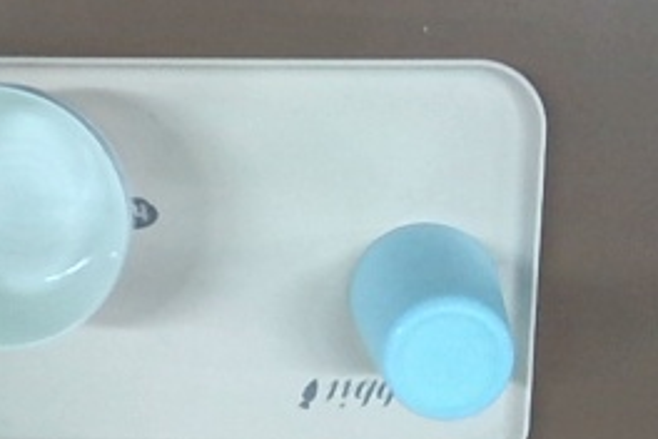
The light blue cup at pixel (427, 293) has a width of 6cm.
